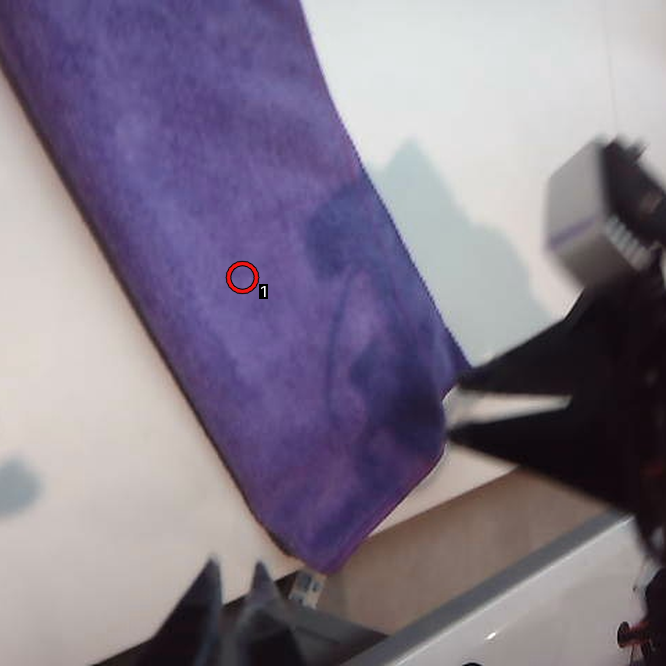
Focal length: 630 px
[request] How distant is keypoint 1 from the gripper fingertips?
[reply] 8.0 in.
